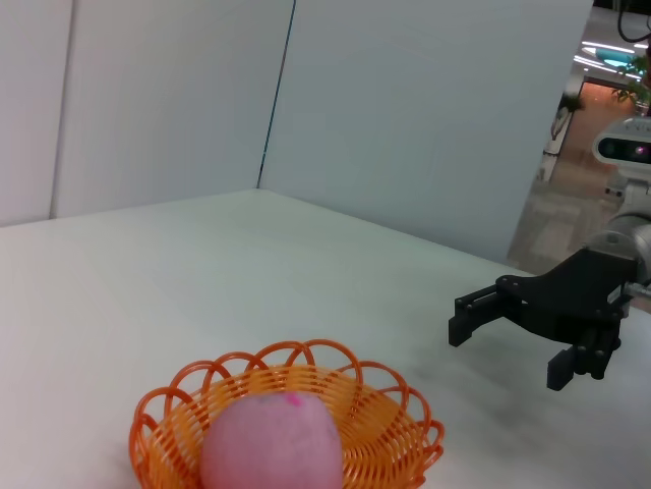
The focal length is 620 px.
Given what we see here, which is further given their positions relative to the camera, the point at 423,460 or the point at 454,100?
the point at 454,100

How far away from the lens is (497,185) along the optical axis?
79.7 centimetres

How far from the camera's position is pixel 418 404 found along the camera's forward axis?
0.401m

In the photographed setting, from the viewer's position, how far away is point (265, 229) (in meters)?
0.717

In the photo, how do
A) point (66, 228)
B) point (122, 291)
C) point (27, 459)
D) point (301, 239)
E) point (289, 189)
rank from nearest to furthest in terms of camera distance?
point (27, 459)
point (122, 291)
point (66, 228)
point (301, 239)
point (289, 189)

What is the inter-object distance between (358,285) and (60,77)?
0.325 metres

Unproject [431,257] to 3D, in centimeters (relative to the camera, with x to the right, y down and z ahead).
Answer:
(13.8, 1.2, 75.5)

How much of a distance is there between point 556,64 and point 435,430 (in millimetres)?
541

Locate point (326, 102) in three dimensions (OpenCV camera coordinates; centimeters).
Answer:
(1.0, -19.9, 85.0)

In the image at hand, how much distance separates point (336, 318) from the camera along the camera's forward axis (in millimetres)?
509

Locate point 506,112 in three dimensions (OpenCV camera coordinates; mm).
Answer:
(233, -168, 777)

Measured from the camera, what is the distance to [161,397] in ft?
1.139

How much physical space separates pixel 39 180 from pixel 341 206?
42.3cm

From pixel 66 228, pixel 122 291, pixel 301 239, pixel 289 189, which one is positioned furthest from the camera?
pixel 289 189

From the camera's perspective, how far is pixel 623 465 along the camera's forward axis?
38.7 centimetres

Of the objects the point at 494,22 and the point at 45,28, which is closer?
the point at 45,28

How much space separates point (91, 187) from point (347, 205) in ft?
1.207

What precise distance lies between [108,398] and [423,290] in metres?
0.363

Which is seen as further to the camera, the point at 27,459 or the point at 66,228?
the point at 66,228

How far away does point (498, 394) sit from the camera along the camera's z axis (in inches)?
17.39

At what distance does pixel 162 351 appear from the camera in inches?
15.63

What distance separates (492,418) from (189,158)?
47.7 cm

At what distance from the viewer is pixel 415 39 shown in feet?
2.607
